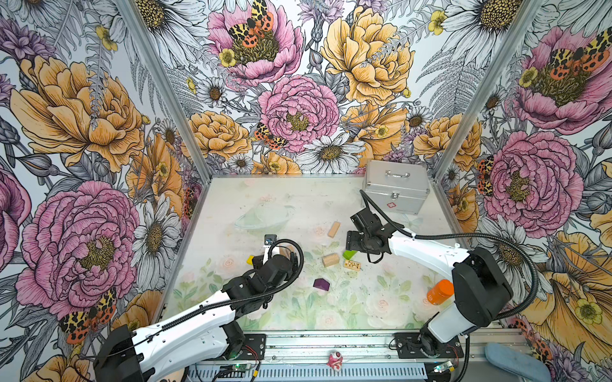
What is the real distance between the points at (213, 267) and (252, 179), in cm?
49.1
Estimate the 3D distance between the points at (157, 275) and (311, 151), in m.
0.805
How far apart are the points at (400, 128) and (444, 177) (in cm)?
38.3
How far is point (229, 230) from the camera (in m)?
1.035
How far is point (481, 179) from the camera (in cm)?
96.6
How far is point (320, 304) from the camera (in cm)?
84.3
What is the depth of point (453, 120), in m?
1.044
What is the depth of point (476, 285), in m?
0.449
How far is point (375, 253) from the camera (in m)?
0.813
